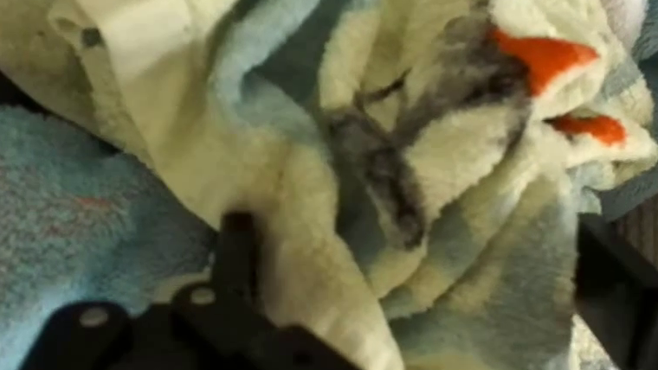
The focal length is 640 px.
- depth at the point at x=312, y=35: 14.5 cm
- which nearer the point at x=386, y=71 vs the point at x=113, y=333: the point at x=113, y=333
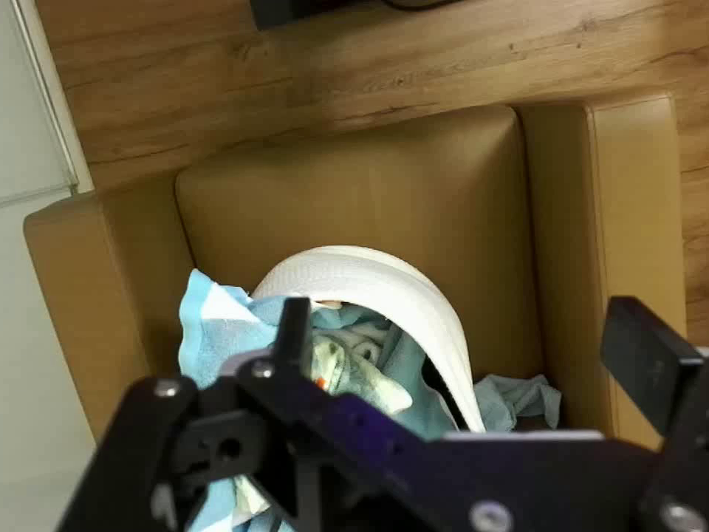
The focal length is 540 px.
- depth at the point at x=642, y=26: 120.9 cm
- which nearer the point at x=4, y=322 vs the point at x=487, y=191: the point at x=487, y=191
